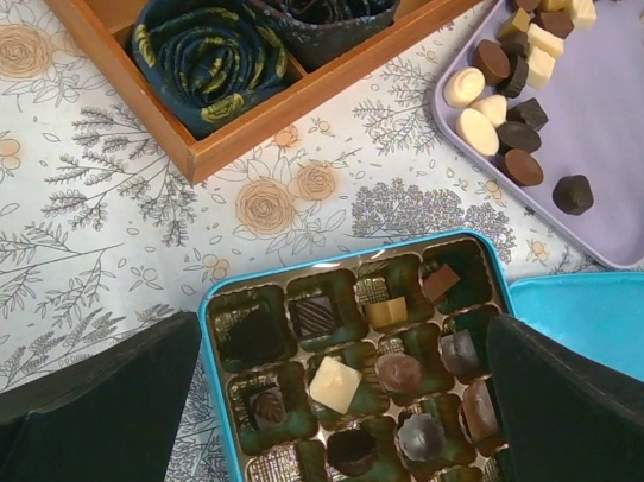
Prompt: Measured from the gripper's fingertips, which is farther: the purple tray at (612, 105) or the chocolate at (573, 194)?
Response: purple tray

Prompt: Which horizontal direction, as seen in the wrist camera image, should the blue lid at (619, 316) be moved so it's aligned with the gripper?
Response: left

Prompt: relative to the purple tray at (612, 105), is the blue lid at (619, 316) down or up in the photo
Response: down

